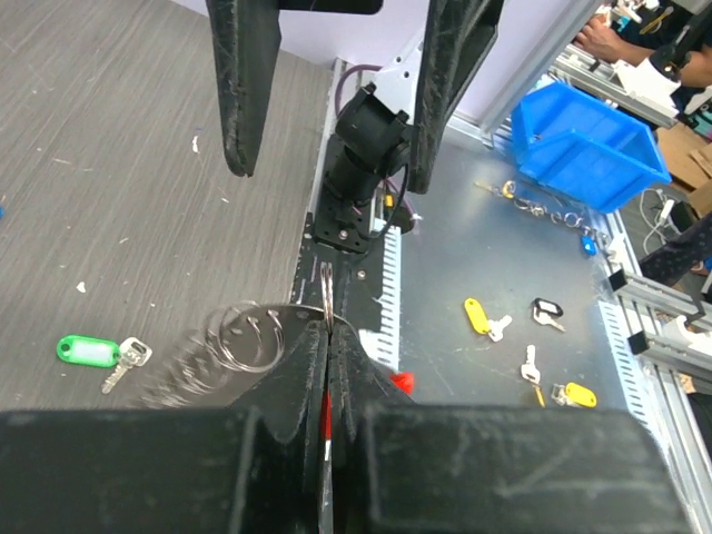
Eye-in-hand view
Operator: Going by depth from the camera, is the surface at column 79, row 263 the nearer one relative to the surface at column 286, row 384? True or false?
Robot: False.
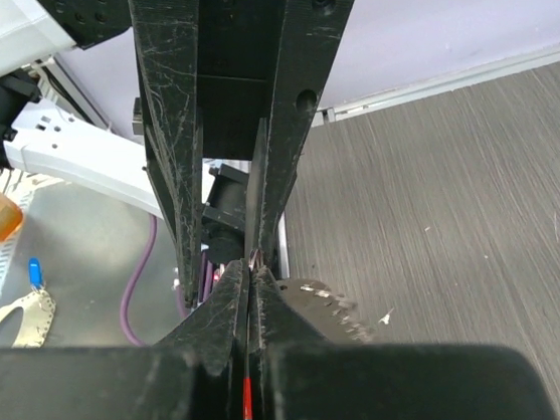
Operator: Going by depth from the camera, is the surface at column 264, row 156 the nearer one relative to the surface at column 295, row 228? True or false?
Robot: True.
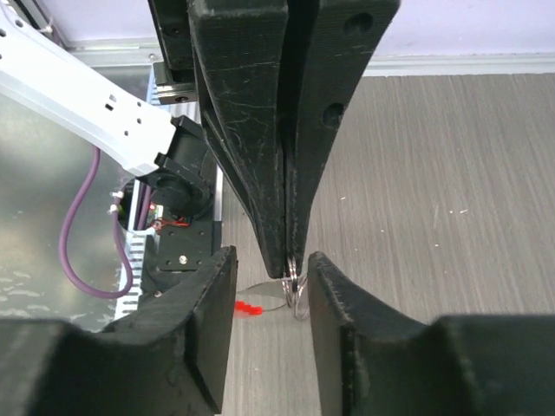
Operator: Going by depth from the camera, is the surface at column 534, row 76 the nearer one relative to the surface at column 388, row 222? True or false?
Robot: False.
